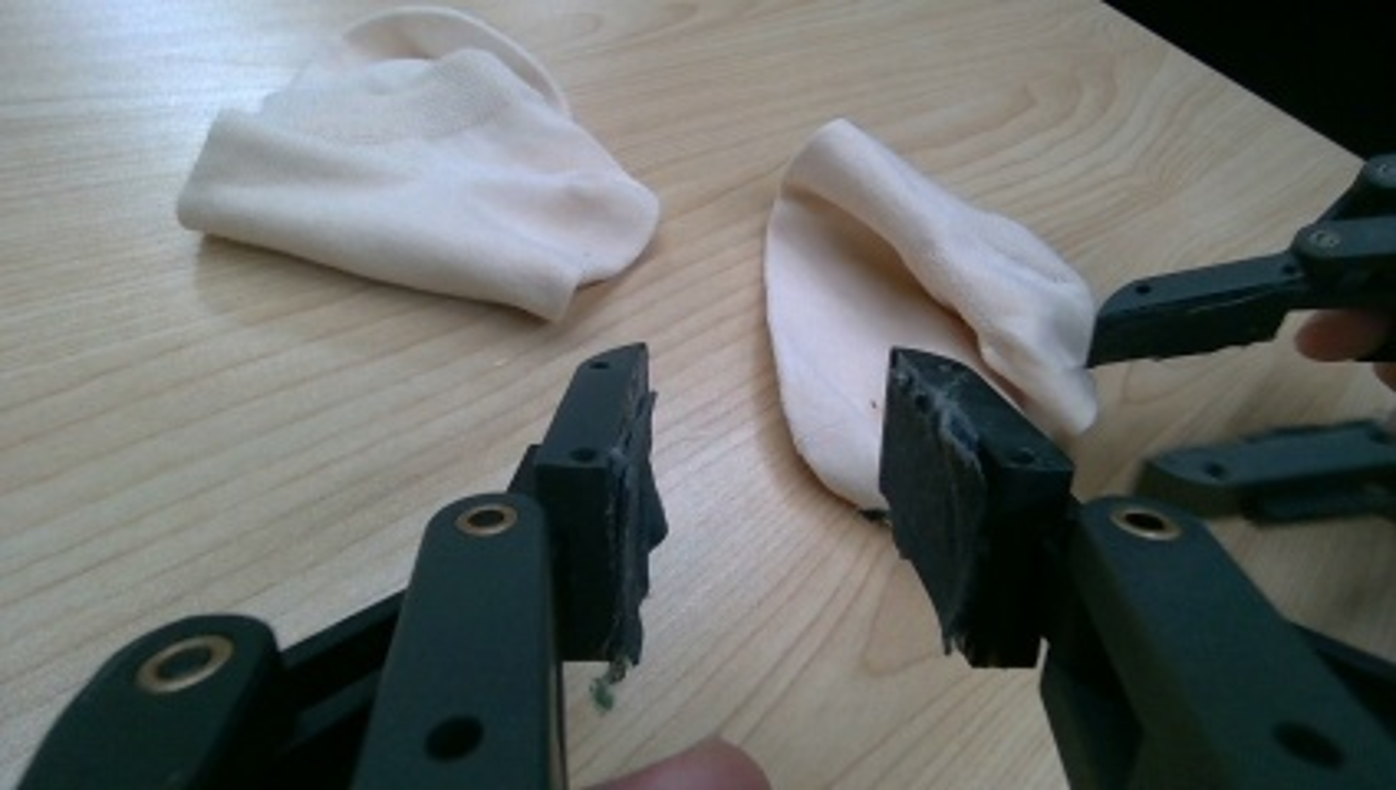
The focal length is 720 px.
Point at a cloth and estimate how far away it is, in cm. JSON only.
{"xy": [413, 172], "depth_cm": 16.4}
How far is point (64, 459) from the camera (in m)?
0.119
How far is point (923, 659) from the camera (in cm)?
13.9
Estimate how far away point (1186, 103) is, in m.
0.389
